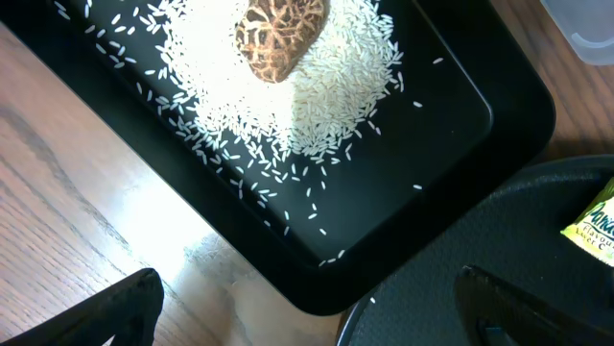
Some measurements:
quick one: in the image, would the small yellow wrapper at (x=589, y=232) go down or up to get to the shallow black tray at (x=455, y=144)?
Up

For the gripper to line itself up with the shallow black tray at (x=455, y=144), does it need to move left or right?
Right

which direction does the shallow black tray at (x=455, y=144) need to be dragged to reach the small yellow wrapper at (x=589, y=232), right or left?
Right

